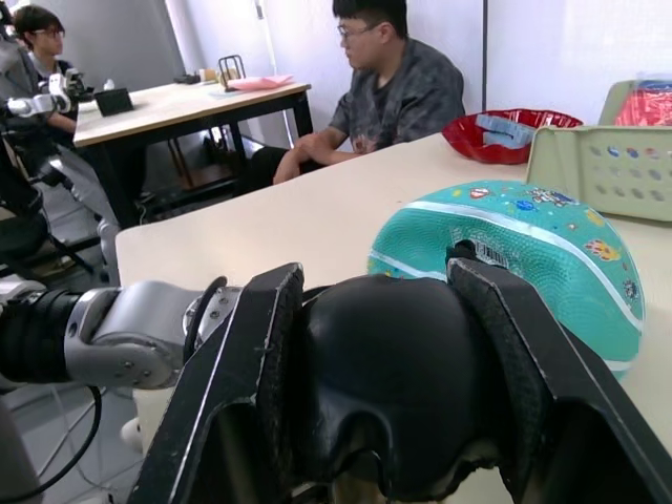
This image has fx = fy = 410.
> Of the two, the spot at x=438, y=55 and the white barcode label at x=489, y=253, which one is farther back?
The spot at x=438, y=55.
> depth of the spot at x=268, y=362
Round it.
6 cm.
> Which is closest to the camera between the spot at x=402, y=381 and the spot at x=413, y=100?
The spot at x=402, y=381.
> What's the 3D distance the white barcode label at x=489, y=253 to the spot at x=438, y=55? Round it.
103 cm.
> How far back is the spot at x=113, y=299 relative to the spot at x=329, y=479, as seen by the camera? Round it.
22 cm.
